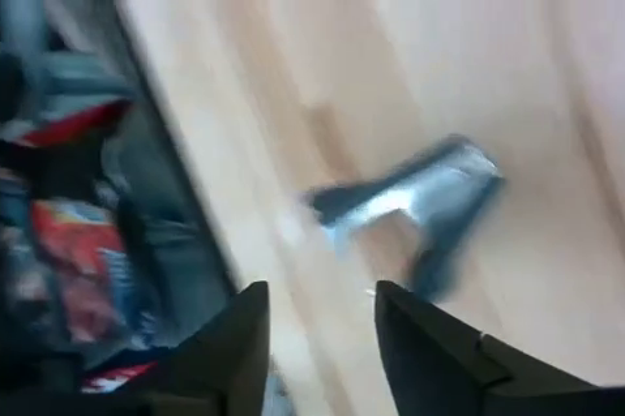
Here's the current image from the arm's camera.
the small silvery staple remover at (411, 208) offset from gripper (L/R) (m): right: 0.026
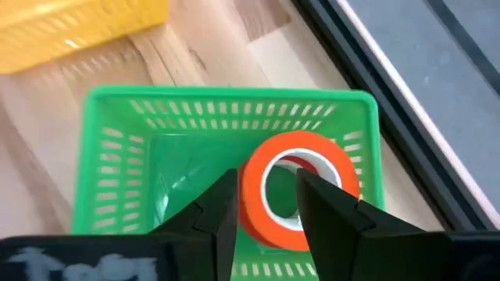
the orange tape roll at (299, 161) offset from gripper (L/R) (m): right: 0.020
